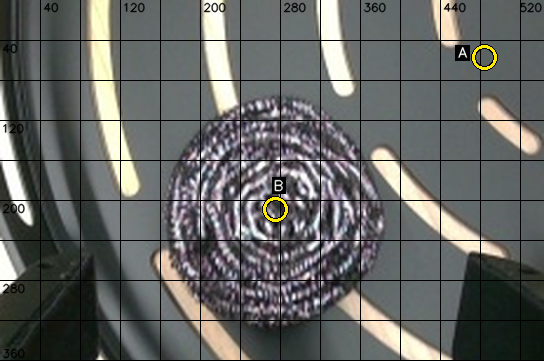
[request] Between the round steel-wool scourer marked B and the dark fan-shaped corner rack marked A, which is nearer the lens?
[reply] the round steel-wool scourer
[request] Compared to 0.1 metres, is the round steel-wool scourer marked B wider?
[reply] no
